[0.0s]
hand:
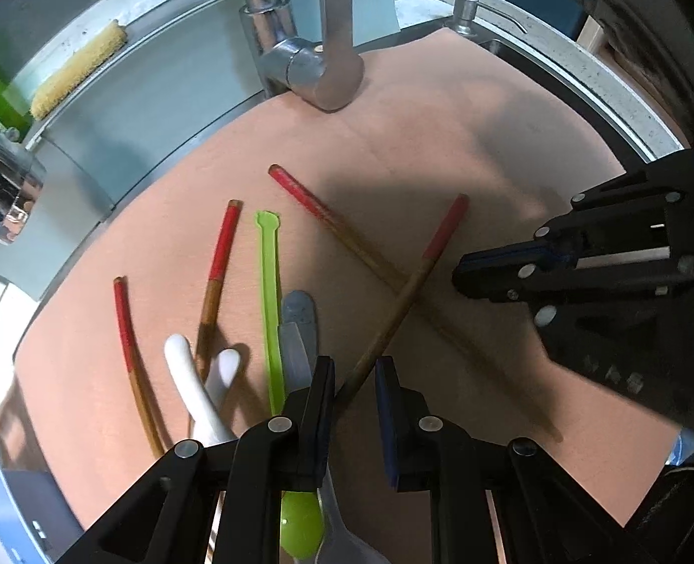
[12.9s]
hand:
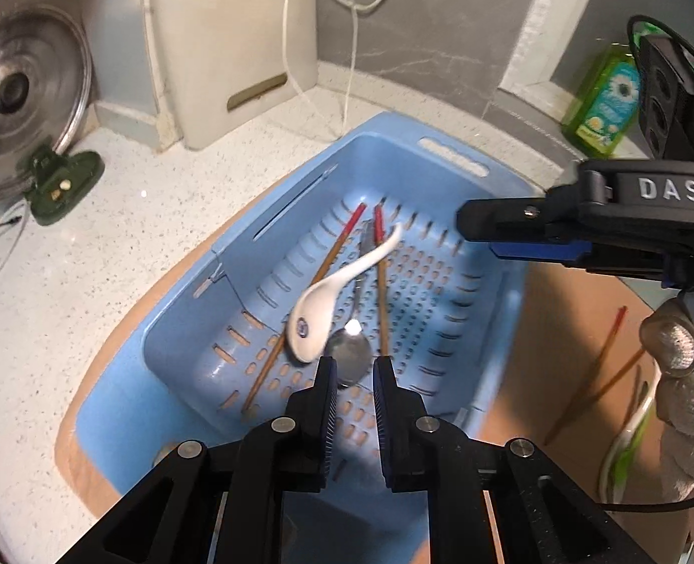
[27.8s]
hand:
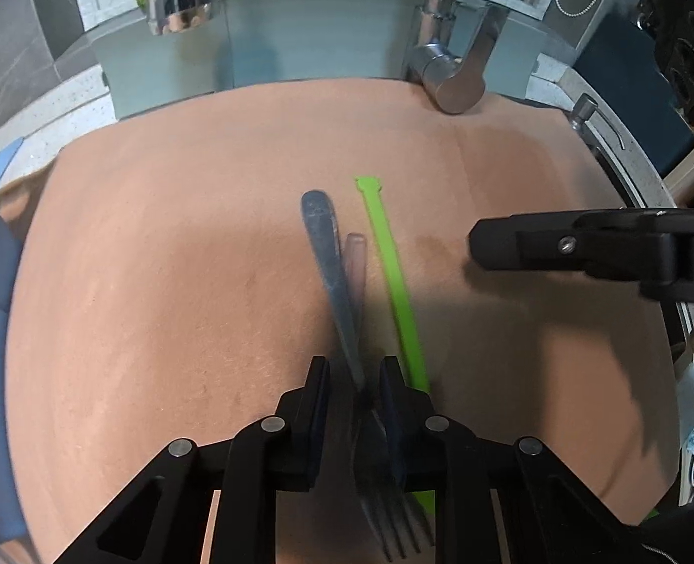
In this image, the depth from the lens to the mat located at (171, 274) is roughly 5 inches.
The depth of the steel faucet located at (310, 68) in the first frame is 6 inches.
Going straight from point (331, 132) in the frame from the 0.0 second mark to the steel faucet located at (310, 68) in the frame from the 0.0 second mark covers 2 inches.
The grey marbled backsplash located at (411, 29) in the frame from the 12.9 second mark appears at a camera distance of 13 inches.
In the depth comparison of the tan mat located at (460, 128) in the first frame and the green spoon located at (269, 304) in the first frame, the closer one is the green spoon.
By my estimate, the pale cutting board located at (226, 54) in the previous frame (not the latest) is 11 inches from the camera.
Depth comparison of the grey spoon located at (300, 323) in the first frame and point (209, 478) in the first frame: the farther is the grey spoon located at (300, 323) in the first frame.
